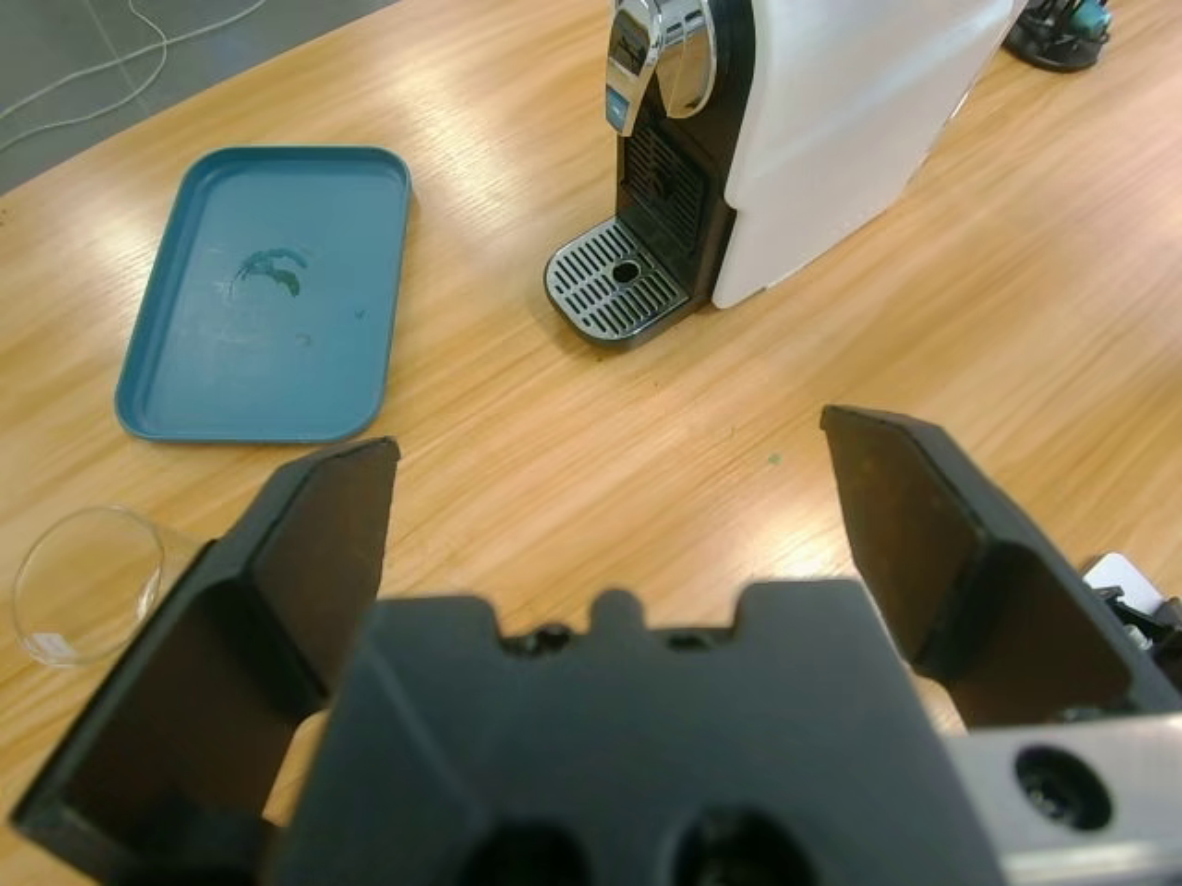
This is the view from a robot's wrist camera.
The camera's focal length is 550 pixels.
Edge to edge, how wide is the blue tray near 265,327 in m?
0.170

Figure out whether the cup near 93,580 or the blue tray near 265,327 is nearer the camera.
cup

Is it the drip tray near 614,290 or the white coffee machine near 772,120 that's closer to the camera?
white coffee machine

